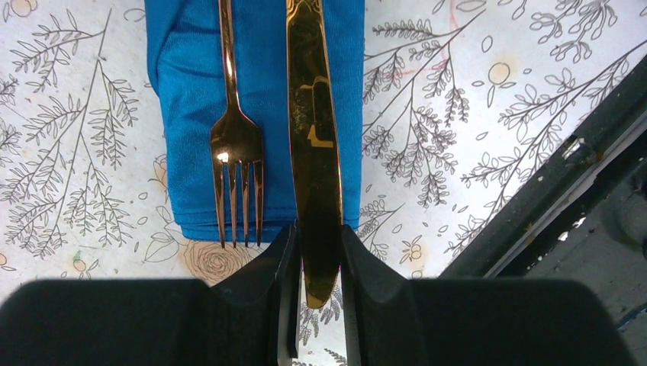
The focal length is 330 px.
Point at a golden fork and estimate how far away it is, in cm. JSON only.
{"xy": [236, 139], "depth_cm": 14.5}
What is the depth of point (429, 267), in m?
0.179
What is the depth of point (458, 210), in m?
0.166
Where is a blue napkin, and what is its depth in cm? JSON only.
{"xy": [182, 27], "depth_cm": 13.0}
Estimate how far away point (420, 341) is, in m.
0.030
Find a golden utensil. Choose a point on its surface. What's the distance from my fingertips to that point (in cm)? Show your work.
Where the fingertips would meet: pixel (320, 228), depth ≈ 14.9 cm
Golden utensil: pixel (313, 129), depth ≈ 12.4 cm
Ahead = object depth − fingertip depth = 12.4 − 14.9 = -2.5 cm
Right of the fingertips ≈ -0.2 cm
Down from the fingertips ≈ -4.0 cm
Total distance = √(ahead² + right² + down²) = √((-2.5)² + (-0.2)² + (-4.0)²) = 4.7 cm
